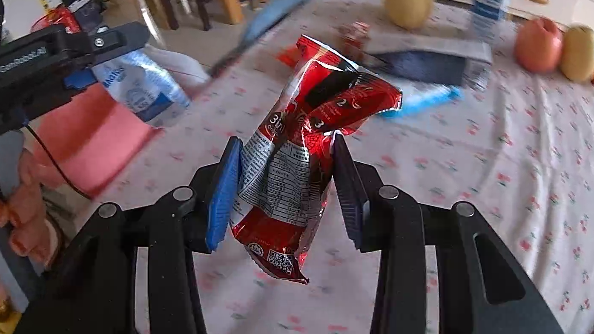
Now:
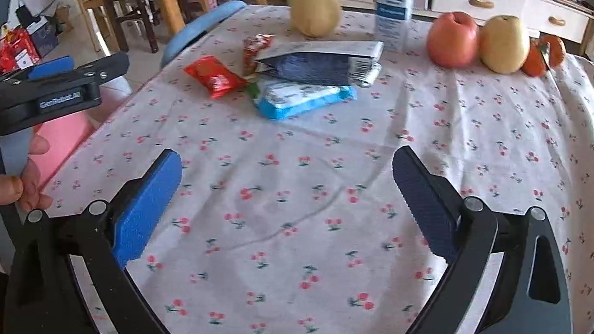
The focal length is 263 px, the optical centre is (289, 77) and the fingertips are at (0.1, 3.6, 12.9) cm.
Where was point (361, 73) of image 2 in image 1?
[476, 76]
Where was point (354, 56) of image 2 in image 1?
[471, 58]
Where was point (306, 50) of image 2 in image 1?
[425, 49]
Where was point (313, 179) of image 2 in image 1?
[431, 182]
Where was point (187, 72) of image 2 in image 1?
[282, 60]
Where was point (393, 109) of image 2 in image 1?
[493, 112]
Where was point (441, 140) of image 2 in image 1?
[533, 146]
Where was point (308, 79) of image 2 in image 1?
[425, 78]
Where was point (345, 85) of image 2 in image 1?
[455, 86]
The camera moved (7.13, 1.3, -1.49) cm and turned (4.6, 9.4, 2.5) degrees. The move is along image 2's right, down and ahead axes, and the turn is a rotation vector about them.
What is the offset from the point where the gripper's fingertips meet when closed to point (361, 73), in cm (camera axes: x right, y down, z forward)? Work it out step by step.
Match in image 1: (476, 76)
Lens distortion: too large to triangulate
Depth ~ 23.6 cm
Right of the camera = (x - centre x) * depth / focal length = (361 - 289) * 23.6 / 263 = 6.5 cm
Down from the camera = (y - centre y) * depth / focal length = (73 - 77) * 23.6 / 263 = -0.4 cm
From the fingertips = (right, down, depth) - fingertips = (6.5, -0.4, 23.6) - (0.1, 3.6, 12.9) = (6.4, -4.0, 10.7) cm
Would closing now pinch that exact spot? no
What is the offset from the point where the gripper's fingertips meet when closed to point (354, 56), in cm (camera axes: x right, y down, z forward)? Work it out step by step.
Match in image 1: (471, 58)
Lens distortion: too large to triangulate
Depth ~ 23.5 cm
Right of the camera ~ 6.0 cm
Down from the camera ~ -2.0 cm
From the fingertips = (right, down, depth) - fingertips = (6.0, -2.0, 23.5) - (0.1, 3.6, 12.9) = (5.9, -5.6, 10.6) cm
Would closing now pinch that exact spot? no
